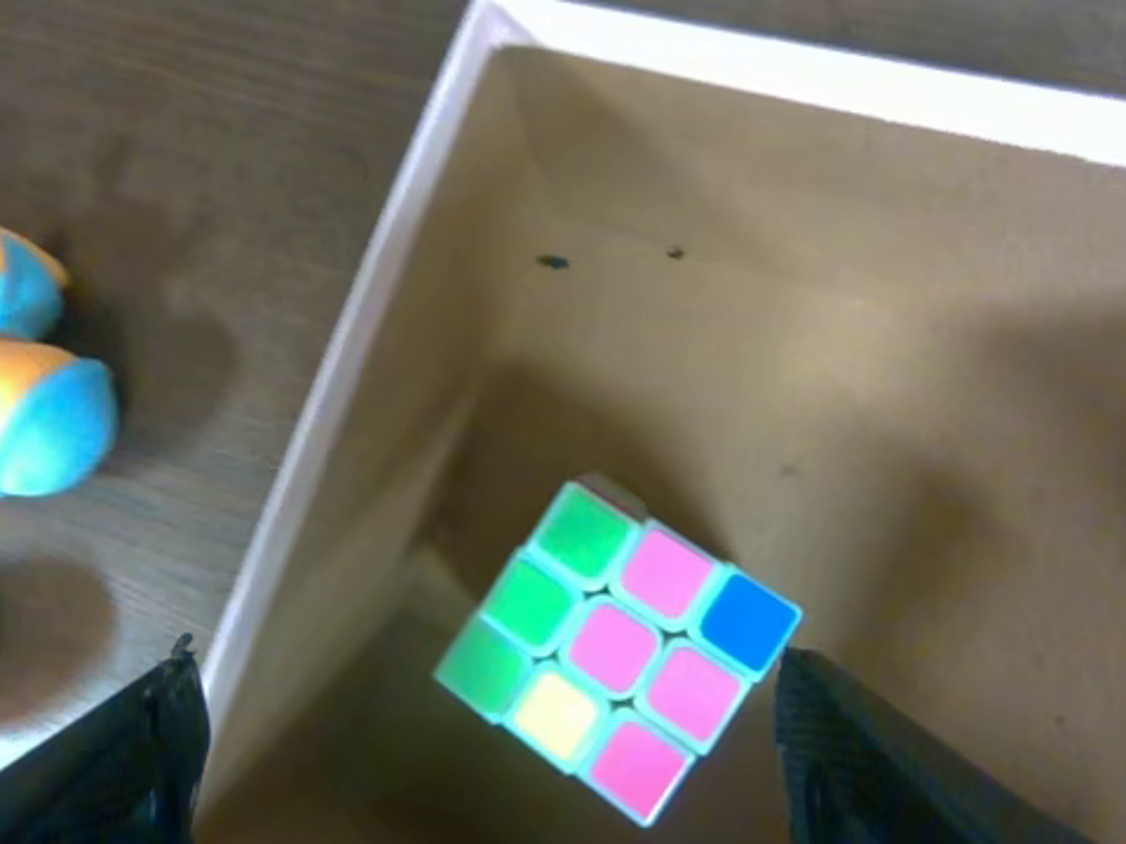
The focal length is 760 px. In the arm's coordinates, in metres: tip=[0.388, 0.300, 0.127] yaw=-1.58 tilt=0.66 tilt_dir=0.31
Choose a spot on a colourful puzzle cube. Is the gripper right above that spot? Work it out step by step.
Colourful puzzle cube: at (625, 636)
Where the gripper would land: (549, 643)
Error right in the image ≈ 0.016 m
Error up in the image ≈ 0.002 m
Image right, in the arm's axes = (cos(yaw), sin(yaw)) = (cos(-1.58), sin(-1.58)) = (-0.009, -1.000)
Image up, in the arm's axes = (-sin(yaw), cos(yaw)) = (1.000, -0.009)
Move = error right · image right + error up · image up = 0.016 · (-0.009, -1.000) + 0.002 · (1.000, -0.009) = (0.002, -0.016) m
Target = tip + move = (0.388, 0.300) + (0.002, -0.016) = (0.390, 0.284) m
Distance to move = √(0.002² + (-0.016)²) = 0.016 m
Lined up (within 0.02 m)? 0.016 < 0.02, so yes
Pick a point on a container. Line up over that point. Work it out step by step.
Container: at (796, 282)
Where the gripper would land: (549, 643)
Error right in the image ≈ 0.065 m
Error up in the image ≈ 0.099 m
Image right, in the arm's axes = (cos(yaw), sin(yaw)) = (cos(-1.58), sin(-1.58)) = (-0.009, -1.000)
Image up, in the arm's axes = (-sin(yaw), cos(yaw)) = (1.000, -0.009)
Move = error right · image right + error up · image up = 0.065 · (-0.009, -1.000) + 0.099 · (1.000, -0.009) = (0.098, -0.066) m
Target = tip + move = (0.388, 0.300) + (0.098, -0.066) = (0.486, 0.234) m
Distance to move = √(0.098² + (-0.066)²) = 0.118 m
Lined up before the move (within 0.02 m)? 0.118 ≥ 0.02, so no
